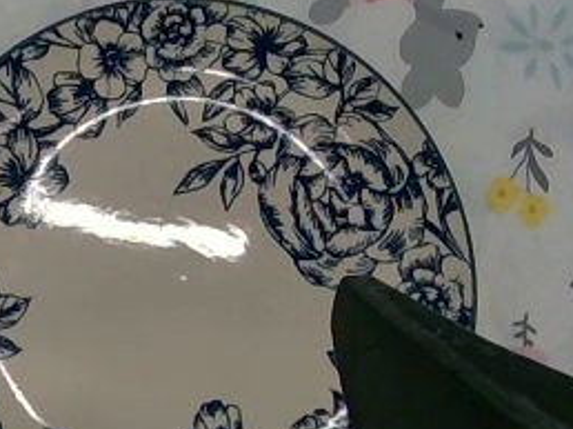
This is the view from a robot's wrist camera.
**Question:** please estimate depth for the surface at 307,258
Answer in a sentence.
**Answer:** That's 342 mm.

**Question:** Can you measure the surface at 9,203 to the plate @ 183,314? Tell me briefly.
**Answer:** Just about 78 mm.

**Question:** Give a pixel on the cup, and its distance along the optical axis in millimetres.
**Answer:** The camera can't see the cup from here.

